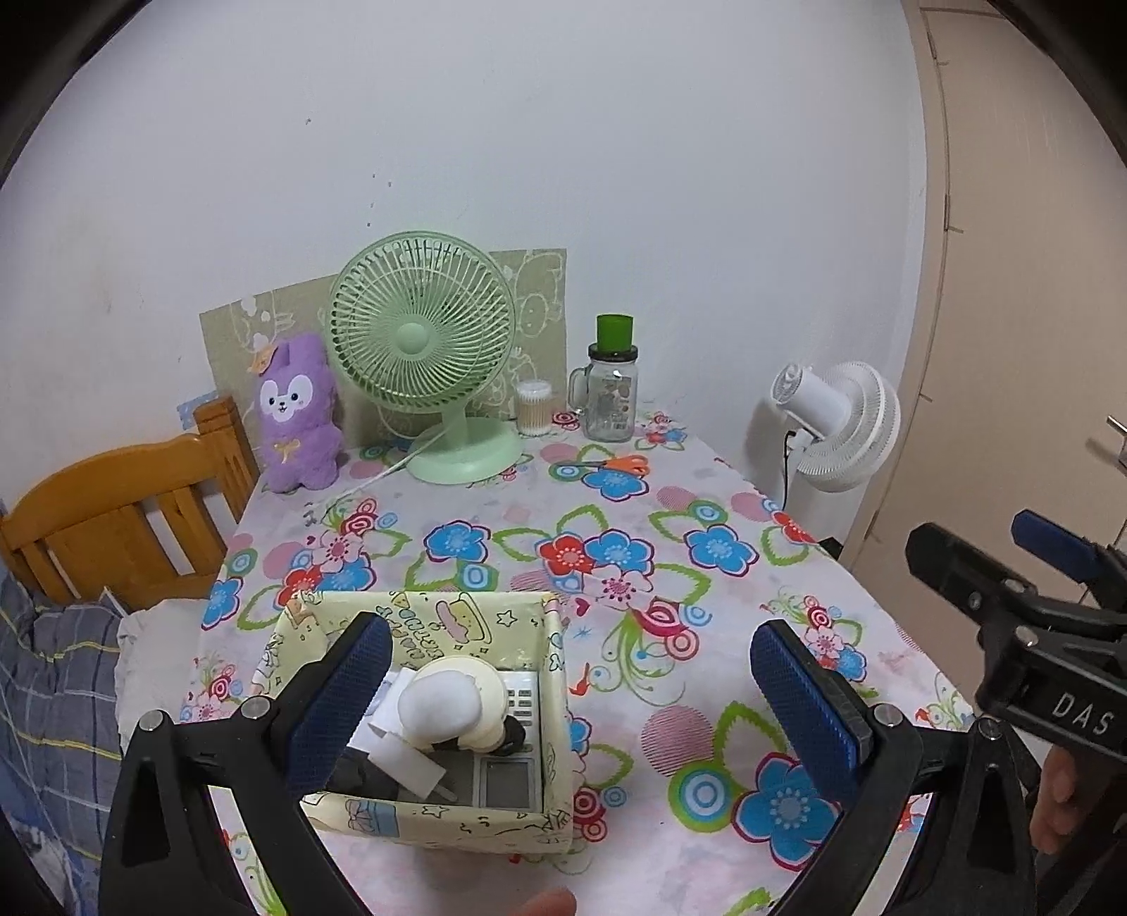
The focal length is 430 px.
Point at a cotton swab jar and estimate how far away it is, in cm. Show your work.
Location: (534, 409)
Endpoints: (533, 380), (533, 435)
Apparent size = 435 - 380 = 55 px
Actual size: about 8.7 cm
Depth = focal length * actual size / apparent size = 430 * 8.7 / 55 = 68.0 cm
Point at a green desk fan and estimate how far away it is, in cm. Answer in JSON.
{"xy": [430, 360], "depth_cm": 42.6}
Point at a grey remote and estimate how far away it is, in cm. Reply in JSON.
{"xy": [504, 769], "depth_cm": 23.4}
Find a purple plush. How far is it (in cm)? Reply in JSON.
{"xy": [296, 416], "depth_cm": 50.5}
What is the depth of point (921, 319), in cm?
84.8
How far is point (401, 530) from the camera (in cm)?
48.0
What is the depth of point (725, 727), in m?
0.28
